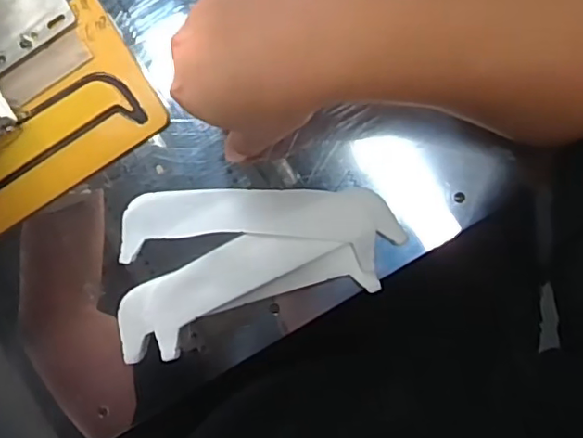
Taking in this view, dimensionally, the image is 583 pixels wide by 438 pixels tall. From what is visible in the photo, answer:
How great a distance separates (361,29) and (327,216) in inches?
6.27

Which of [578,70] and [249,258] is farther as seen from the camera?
[249,258]

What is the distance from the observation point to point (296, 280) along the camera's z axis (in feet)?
1.356

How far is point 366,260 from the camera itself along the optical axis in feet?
1.344

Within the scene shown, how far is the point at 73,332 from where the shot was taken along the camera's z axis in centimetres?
59.0

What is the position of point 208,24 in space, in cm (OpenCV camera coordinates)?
(-4.4, -10.2, 29.3)

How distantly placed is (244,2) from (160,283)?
22.3cm

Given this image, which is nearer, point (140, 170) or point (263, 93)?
point (263, 93)

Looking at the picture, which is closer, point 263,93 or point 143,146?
point 263,93

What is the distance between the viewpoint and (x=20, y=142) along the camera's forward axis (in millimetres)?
420

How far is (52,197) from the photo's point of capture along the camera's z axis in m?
0.429

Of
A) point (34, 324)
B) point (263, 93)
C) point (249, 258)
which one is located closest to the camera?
point (263, 93)

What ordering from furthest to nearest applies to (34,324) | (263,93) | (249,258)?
1. (34,324)
2. (249,258)
3. (263,93)

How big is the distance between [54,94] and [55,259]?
247 mm

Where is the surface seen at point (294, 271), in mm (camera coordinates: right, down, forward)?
(2, 38, 408)

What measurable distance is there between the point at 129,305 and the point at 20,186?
0.127 m

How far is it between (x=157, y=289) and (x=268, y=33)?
8.78 inches

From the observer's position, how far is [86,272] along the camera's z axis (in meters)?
0.608

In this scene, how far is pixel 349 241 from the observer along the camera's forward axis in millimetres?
407

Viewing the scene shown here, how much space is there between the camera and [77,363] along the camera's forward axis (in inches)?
22.85

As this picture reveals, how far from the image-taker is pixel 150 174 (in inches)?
16.88

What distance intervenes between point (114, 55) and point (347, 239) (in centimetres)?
22.1

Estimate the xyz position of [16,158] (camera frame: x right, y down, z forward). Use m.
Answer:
(-0.213, -0.047, 0.423)
